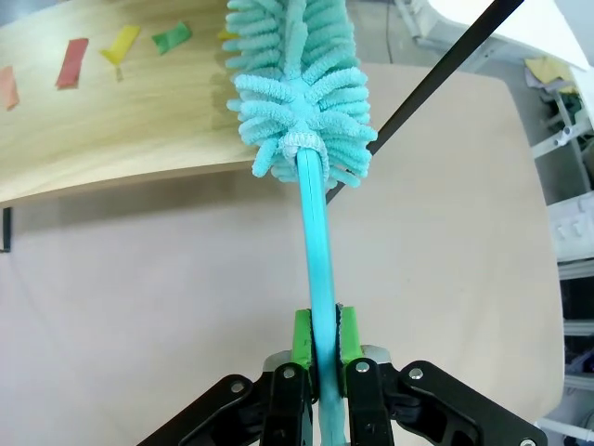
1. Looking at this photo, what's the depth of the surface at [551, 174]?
177.4 centimetres
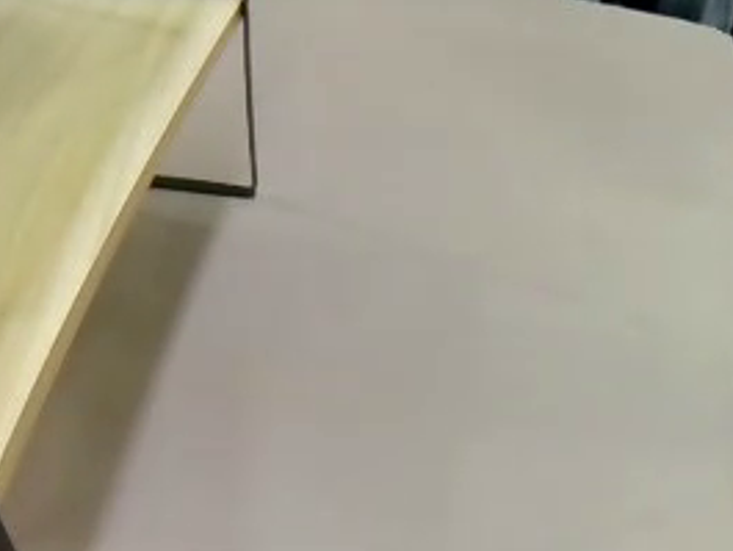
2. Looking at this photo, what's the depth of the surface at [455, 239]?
72.9 centimetres
